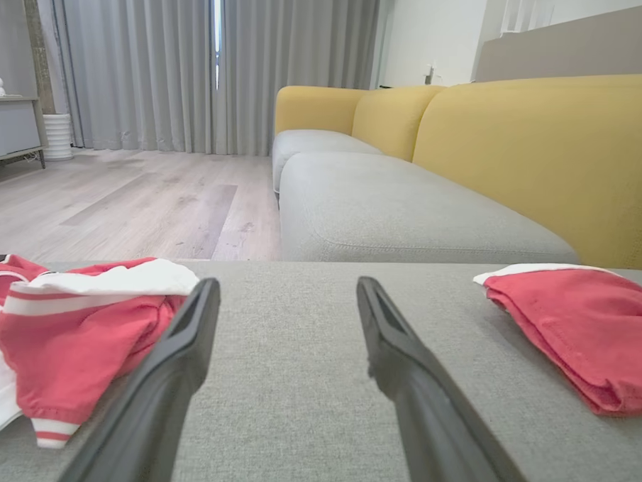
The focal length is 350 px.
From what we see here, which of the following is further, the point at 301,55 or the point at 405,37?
the point at 301,55

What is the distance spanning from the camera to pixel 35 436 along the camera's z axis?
175mm

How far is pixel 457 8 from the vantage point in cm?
197.4

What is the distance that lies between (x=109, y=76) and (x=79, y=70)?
0.277 meters

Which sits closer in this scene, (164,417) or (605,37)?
(164,417)

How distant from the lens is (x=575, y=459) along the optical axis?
20.6cm

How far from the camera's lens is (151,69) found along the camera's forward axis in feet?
10.539

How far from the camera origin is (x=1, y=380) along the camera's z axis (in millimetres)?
171

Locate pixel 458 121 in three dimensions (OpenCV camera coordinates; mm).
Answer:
(495, -430, 1326)

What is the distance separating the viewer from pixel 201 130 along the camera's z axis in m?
3.477

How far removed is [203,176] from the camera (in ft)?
8.331

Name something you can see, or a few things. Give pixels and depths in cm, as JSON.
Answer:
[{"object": "yellow-backed sofa", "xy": [577, 167], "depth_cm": 80.5}]

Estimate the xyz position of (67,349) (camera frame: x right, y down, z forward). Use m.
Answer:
(-0.158, 0.068, 0.196)

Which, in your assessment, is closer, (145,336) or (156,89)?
(145,336)

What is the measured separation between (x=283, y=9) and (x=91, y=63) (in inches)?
73.58

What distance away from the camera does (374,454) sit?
19.5 cm

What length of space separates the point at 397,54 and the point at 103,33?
264.1cm

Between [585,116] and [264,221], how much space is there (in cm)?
125.7
